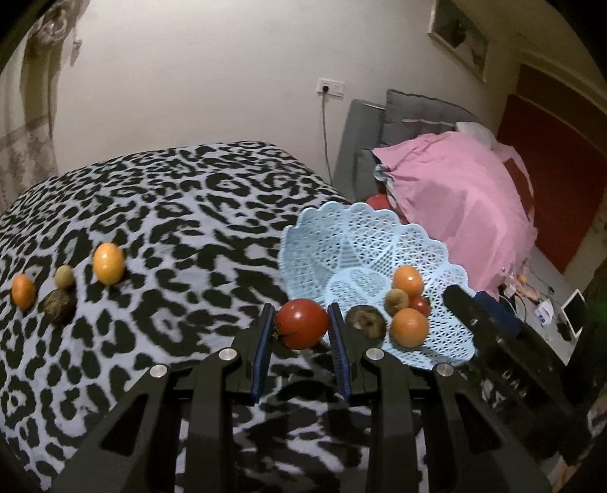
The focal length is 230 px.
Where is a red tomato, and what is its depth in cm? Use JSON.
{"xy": [302, 321], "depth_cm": 10.8}
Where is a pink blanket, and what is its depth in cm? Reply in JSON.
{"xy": [450, 185], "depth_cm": 85.6}
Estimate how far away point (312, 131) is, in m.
1.23
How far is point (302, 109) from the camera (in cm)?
112.3
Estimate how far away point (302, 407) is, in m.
0.15
